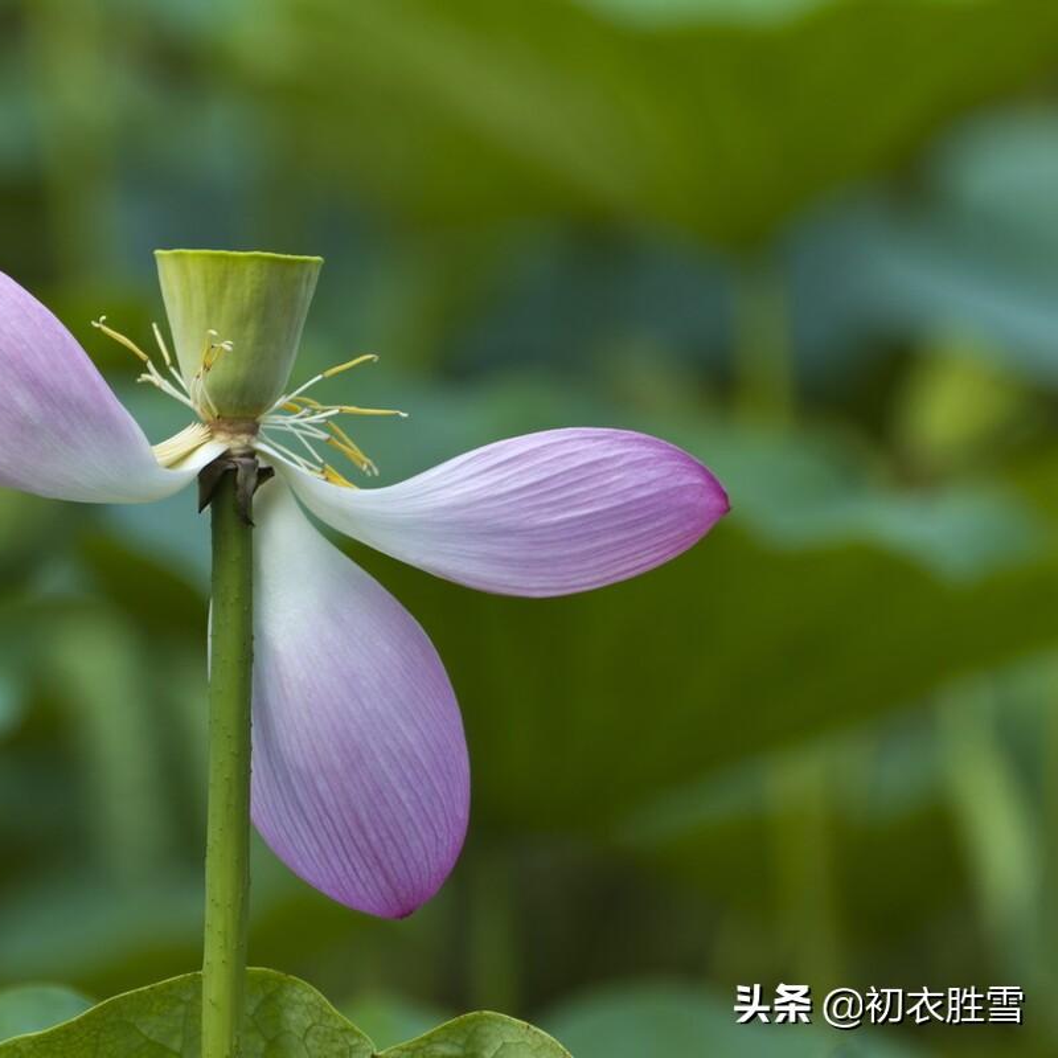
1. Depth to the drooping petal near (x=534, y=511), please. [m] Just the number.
0.606
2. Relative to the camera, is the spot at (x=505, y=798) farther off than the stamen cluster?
Yes
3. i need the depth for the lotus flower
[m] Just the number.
0.623
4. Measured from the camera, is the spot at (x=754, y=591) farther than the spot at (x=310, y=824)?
Yes
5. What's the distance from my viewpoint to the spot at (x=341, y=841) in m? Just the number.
0.630
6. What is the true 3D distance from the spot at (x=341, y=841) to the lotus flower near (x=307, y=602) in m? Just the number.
0.049
